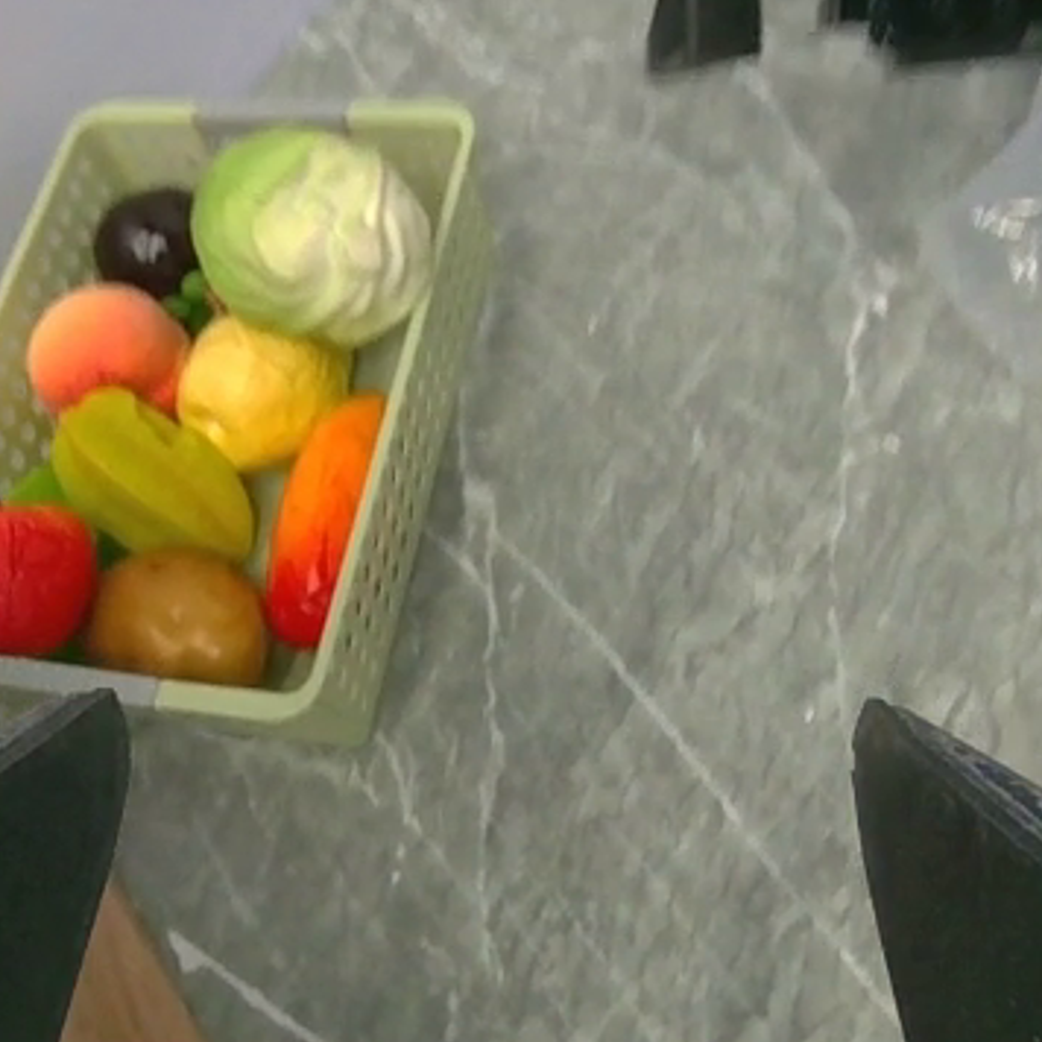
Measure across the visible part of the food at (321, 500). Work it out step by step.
Actual size ≈ 10.8 cm
Edges: (280, 640), (352, 399)
Size in pixels = sqrt((352 - 280)^2 + (640 - 399)^2) = 252 px
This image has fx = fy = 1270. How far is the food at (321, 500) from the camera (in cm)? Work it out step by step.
Distance = focal length * actual size / size in pixels = 1270 * 10.8 / 252 = 54.4 cm
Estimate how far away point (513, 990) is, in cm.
48.6
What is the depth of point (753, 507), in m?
0.55
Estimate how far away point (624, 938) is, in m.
0.49
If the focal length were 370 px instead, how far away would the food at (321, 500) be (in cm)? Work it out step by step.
Distance = focal length * actual size / size in pixels = 370 * 10.8 / 252 = 15.9 cm
